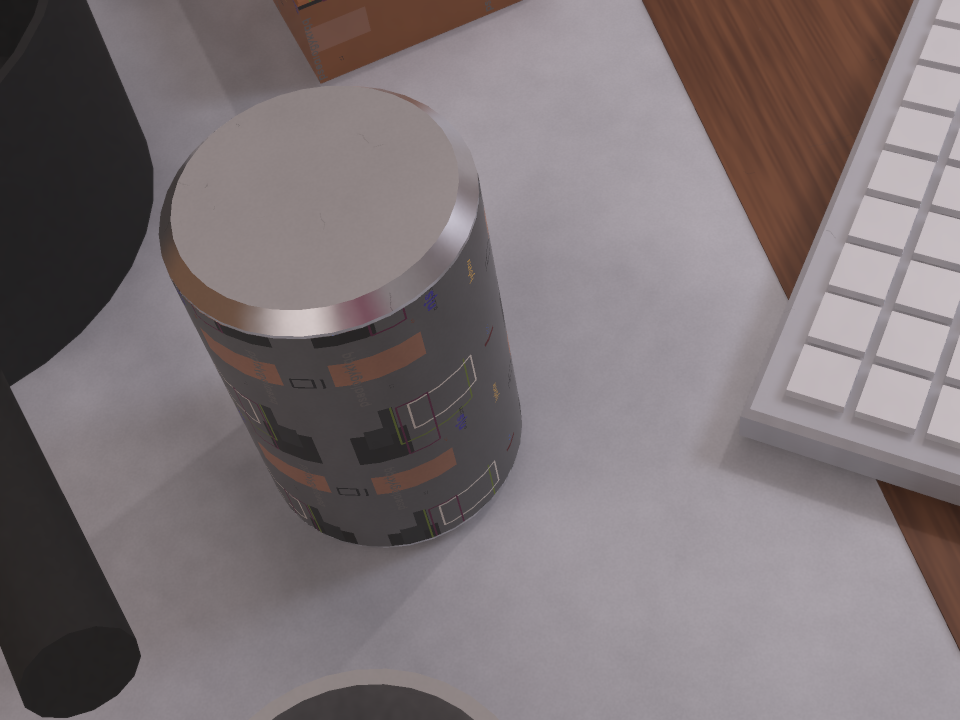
Find the depth of the can seen at (351, 308). (in m) Roughly is fine.
=> 0.29 m.
How far is it from the can seen at (351, 308) over to the point at (658, 128) in m? Roughly is fine.
=> 0.20 m.
Along the viewing direction, how far away is the point at (51, 464) in m? Roughly is fine.
=> 0.41 m.
What is the depth value of the point at (18, 279) in m? Roughly is fine.
=> 0.40 m.
